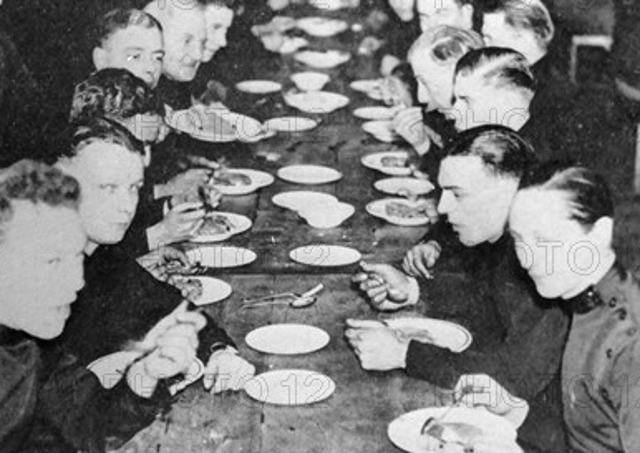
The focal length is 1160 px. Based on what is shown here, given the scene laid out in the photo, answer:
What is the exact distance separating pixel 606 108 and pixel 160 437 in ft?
18.0

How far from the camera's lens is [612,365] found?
95.4 inches

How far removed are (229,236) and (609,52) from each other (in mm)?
5000

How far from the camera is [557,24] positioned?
837 cm

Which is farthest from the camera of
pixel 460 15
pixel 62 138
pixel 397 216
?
pixel 460 15

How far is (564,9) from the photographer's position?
8778 mm

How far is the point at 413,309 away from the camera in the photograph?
3.17m

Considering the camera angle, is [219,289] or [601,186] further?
[219,289]

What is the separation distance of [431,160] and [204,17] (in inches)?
47.1

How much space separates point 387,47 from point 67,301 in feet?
13.0

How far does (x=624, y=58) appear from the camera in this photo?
6985 millimetres

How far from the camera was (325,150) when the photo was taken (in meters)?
4.63

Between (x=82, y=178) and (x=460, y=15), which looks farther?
(x=460, y=15)

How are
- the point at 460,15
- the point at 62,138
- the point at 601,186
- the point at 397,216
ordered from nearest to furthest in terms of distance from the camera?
1. the point at 601,186
2. the point at 62,138
3. the point at 397,216
4. the point at 460,15

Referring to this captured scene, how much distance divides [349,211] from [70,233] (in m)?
1.40

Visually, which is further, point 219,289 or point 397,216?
point 397,216

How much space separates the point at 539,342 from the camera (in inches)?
116

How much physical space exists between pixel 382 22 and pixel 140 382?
455cm

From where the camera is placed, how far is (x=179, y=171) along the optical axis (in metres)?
4.20

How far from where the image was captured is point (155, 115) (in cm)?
379

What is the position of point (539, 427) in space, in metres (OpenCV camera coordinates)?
(0.54, 0.49, 2.88)

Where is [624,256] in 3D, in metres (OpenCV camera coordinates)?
(1.52, 0.15, 5.89)

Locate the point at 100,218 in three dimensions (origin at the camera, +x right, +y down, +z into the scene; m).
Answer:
(-0.61, -0.02, 3.22)
